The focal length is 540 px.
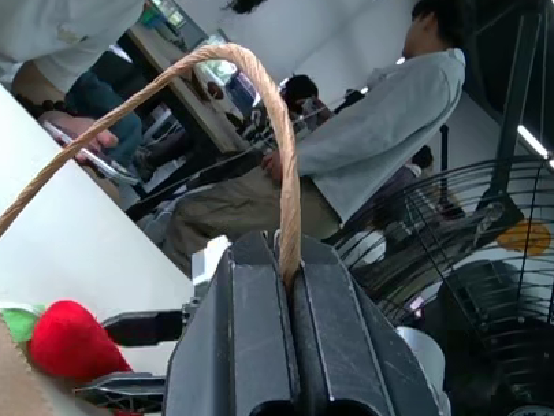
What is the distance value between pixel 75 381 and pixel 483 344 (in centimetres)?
45.7

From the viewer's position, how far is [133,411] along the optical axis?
0.339m

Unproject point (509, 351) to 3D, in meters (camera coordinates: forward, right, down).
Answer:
(0.616, 0.256, 0.159)

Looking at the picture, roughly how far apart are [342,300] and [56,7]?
86.2 centimetres

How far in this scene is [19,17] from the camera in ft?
2.553

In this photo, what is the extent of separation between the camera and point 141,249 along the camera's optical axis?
0.613m

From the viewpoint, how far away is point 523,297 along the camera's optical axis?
654 millimetres

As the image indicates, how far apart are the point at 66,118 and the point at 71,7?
7.02 inches

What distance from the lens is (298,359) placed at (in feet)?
0.220

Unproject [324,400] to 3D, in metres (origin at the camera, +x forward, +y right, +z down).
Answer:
(0.061, 0.005, 0.022)

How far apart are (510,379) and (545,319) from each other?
85 mm

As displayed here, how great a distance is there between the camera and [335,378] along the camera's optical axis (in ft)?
0.204

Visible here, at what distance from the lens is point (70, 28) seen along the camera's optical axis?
83.7 centimetres

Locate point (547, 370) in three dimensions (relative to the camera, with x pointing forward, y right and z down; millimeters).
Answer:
(604, 291, 176)

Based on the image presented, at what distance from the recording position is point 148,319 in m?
0.356

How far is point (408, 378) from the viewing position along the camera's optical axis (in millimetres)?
66
